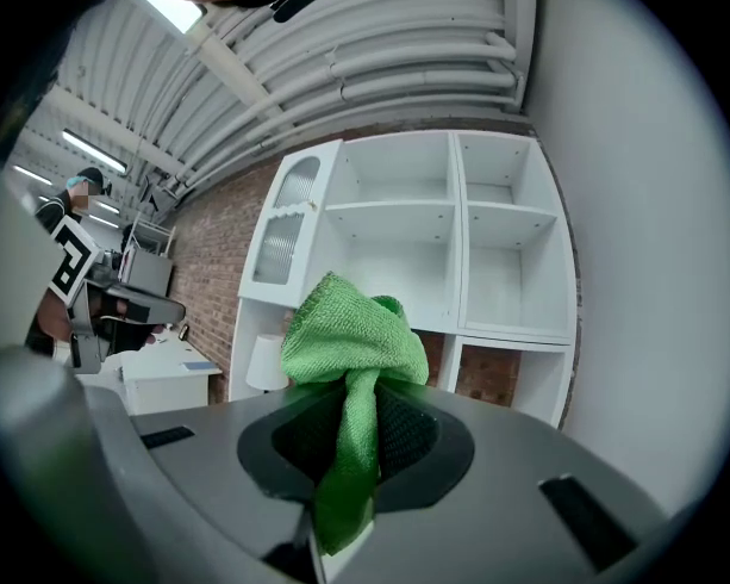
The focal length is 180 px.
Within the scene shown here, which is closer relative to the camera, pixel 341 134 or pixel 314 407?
pixel 314 407

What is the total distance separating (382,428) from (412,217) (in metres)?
0.54

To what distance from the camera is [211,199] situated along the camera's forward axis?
5.188 ft

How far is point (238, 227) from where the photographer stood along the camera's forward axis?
1205mm

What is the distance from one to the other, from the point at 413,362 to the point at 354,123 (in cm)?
156.1

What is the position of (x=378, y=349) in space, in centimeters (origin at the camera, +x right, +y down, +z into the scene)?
(0.7, 3.1, 9.3)

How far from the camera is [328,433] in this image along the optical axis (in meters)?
0.08

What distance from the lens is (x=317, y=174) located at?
1.866 feet

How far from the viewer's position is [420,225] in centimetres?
55.3

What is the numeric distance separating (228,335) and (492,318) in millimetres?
1457

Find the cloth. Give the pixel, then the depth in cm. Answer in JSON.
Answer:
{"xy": [354, 333], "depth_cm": 8.8}

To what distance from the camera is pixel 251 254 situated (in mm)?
598

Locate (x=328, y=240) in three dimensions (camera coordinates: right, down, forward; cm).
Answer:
(-12.6, -17.7, 59.3)

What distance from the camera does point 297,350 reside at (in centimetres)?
9.0

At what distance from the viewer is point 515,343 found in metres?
0.32

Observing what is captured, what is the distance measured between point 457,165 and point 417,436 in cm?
62.4

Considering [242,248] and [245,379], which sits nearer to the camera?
[245,379]

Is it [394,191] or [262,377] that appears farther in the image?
[394,191]
